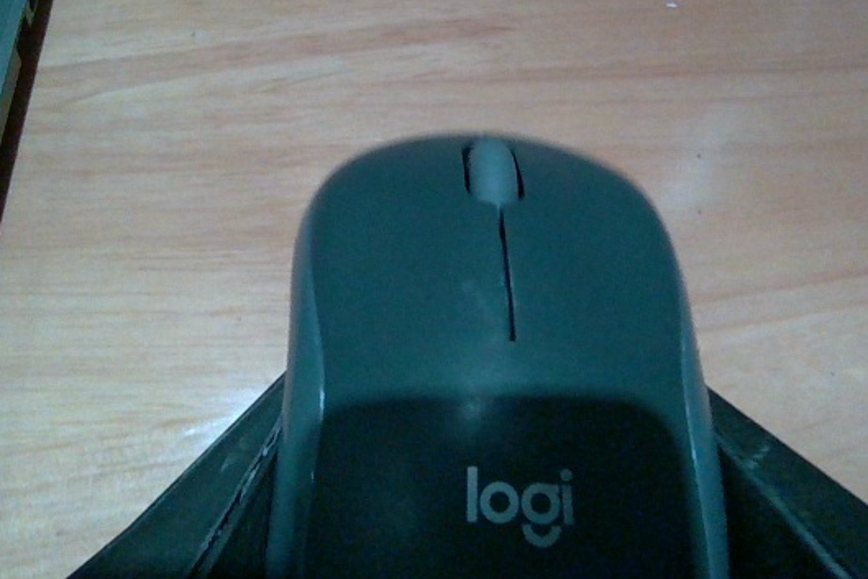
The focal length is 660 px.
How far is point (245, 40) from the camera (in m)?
0.186
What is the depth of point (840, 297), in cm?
14.8
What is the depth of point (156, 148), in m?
0.158
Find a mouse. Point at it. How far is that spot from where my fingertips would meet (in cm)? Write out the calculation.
Where the fingertips would meet: pixel (476, 387), depth ≈ 10.0 cm
Mouse: pixel (499, 382), depth ≈ 7.5 cm
Forward = object depth - fingertip depth = 7.5 - 10.0 = -2.5 cm
Right of the fingertips ≈ 0.1 cm
Down from the fingertips ≈ -0.6 cm
Straight-line distance = √(forward² + right² + down²) = √((-2.5)² + 0.1² + (-0.6)²) = 2.6 cm
